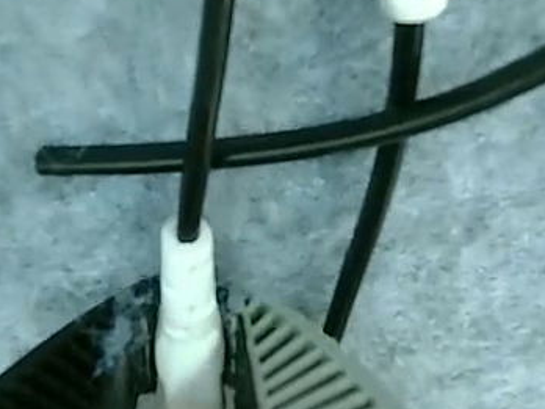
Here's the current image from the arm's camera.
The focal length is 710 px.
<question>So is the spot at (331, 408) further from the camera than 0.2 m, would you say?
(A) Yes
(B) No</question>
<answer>(B)</answer>
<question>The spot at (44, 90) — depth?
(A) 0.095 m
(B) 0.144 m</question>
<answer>(A)</answer>
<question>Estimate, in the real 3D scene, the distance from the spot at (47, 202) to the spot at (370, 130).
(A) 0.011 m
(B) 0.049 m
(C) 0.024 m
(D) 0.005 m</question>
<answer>(B)</answer>
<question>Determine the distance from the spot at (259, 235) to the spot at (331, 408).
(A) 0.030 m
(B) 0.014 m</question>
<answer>(A)</answer>
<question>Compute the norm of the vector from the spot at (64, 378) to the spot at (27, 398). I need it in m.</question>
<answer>0.006 m</answer>
